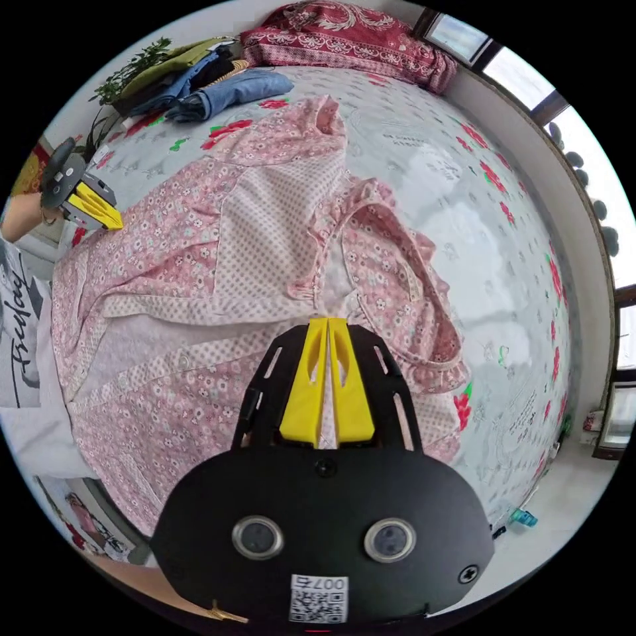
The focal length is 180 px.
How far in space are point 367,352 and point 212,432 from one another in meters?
0.17

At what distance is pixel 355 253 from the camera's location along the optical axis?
191 mm

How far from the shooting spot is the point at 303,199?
0.18 meters

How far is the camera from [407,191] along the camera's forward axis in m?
0.22

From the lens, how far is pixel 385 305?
0.19 meters

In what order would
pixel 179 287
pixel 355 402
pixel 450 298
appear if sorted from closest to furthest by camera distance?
pixel 355 402, pixel 179 287, pixel 450 298

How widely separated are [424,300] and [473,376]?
0.15 metres

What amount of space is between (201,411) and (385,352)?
6.94 inches

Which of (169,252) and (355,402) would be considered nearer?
(355,402)

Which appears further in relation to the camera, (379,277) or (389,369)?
(379,277)

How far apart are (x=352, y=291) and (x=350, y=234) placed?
6.7 centimetres

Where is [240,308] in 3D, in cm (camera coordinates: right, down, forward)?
(-7.7, -1.6, 17.1)

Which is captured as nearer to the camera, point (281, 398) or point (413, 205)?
point (281, 398)

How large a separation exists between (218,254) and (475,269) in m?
0.36

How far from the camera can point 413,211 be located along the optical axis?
0.22m

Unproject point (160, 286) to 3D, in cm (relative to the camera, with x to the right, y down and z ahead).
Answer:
(-17.7, -4.3, 16.0)

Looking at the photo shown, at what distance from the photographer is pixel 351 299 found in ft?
0.61

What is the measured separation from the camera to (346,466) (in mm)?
44

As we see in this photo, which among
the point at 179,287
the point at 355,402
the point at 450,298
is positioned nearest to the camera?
the point at 355,402

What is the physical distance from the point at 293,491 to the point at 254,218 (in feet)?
0.73

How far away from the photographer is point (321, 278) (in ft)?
0.59

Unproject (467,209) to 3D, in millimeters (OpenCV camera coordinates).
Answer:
(283, -220, 245)

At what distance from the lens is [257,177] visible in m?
0.17
